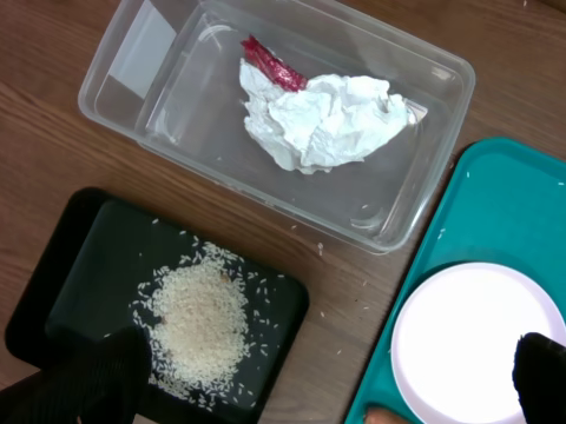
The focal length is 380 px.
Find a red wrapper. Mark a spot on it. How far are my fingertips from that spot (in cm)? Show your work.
Where the fingertips would meet: pixel (330, 348), depth: about 9.5 cm
Red wrapper: pixel (281, 74), depth: about 39.2 cm
Ahead = object depth - fingertip depth = 39.2 - 9.5 = 29.7 cm
Right of the fingertips: about -5.3 cm
Down from the fingertips: about -17.5 cm
Straight-line distance = sqrt(ahead^2 + right^2 + down^2) = sqrt(29.7^2 + (-5.3)^2 + (-17.5)^2) = 34.9 cm
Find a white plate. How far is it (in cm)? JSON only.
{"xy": [480, 304], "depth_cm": 41.6}
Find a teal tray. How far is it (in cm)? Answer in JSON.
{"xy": [533, 216], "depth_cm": 42.6}
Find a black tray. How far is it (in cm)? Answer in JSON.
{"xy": [113, 242], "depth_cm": 42.3}
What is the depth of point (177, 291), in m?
0.419
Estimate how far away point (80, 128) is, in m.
0.437
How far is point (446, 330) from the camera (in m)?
0.415
